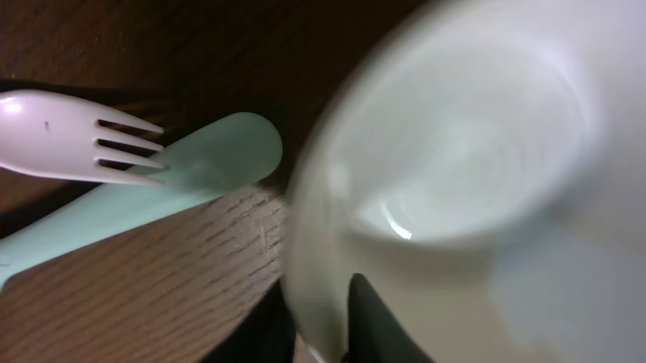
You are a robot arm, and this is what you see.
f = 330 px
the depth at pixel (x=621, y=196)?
I'd say 4.4 in.
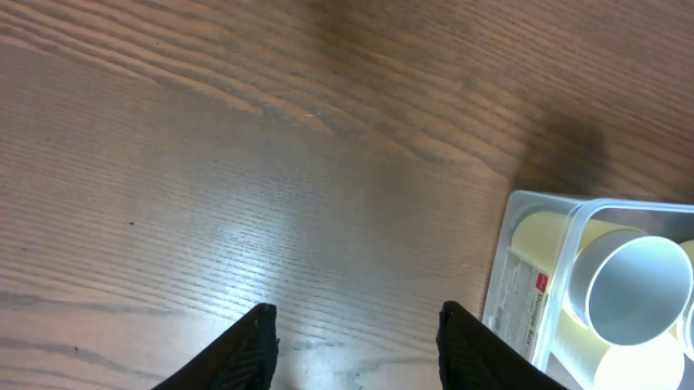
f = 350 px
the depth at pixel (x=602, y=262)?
I'd say 8.4 in.
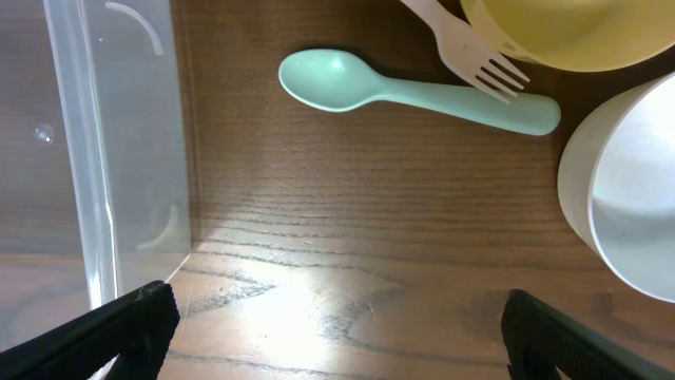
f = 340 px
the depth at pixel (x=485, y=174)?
I'd say 8.1 in.
